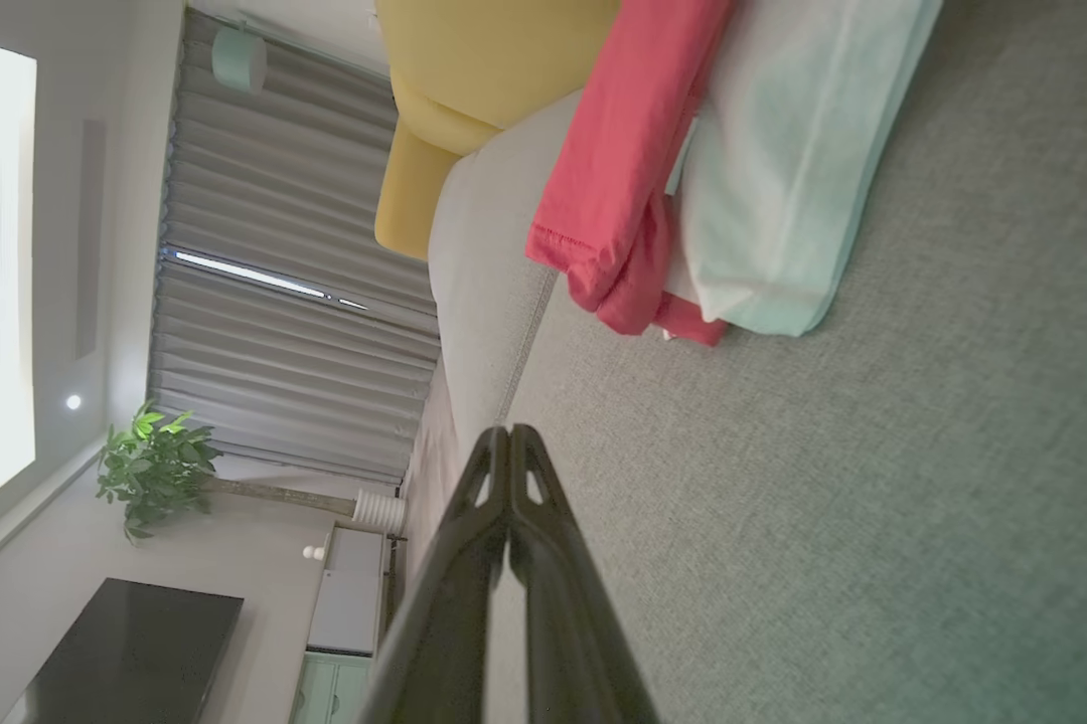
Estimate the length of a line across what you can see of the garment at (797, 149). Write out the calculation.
Real size ≈ 5.6 cm
Opposite edges: (700, 114), (873, 177)
Size in pixels = √((873 − 700)² + (177 − 114)²) = 184 px
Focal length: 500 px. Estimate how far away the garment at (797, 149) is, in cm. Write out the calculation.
Depth = focal length × real size / size in pixels = 500 × 5.6 / 184 = 15.2 cm
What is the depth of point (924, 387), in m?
0.12
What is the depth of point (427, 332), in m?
3.81
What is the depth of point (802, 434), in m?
0.14
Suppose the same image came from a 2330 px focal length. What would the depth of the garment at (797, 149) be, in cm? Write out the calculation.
Depth = focal length × real size / size in pixels = 2330 × 5.6 / 184 = 70.9 cm
